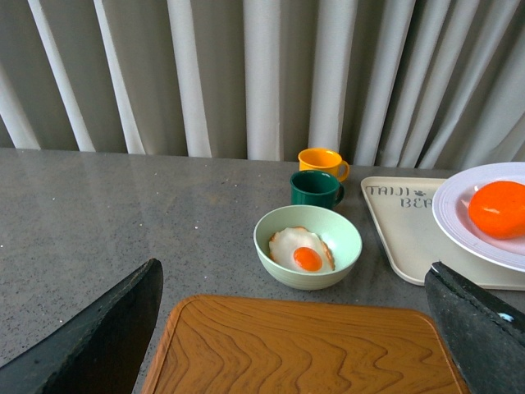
Prompt: Tell me the gap between the fingertips and the orange @ (496, 207). Round it. Tell me briefly.
Response: 43 centimetres away.

Prompt: Tell me the gap between the fingertips and the wooden cutting board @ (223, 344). Round it. Tell me briefly.
Response: 25 centimetres away.

